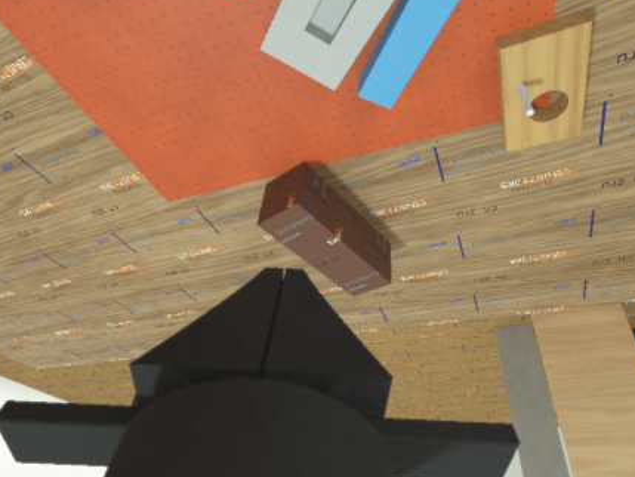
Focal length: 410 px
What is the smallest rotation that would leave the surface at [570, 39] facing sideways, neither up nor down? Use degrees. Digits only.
90
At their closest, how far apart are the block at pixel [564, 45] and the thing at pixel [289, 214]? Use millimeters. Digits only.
203
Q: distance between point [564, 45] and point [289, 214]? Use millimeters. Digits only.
309
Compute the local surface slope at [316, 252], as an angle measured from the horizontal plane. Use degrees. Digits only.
0
